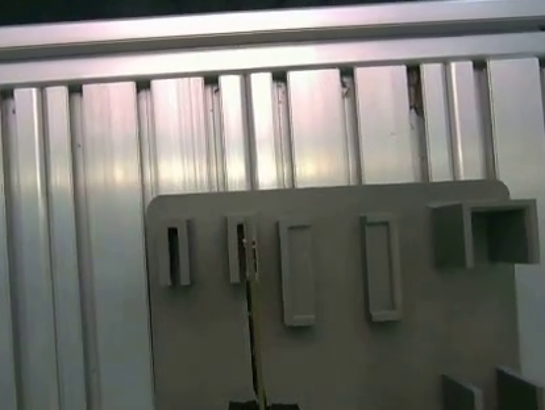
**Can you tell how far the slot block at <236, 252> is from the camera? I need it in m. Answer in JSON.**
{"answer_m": 0.280}

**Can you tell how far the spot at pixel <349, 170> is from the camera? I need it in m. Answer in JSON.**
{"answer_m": 0.310}

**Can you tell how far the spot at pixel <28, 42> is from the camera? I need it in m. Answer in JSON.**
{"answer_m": 0.295}

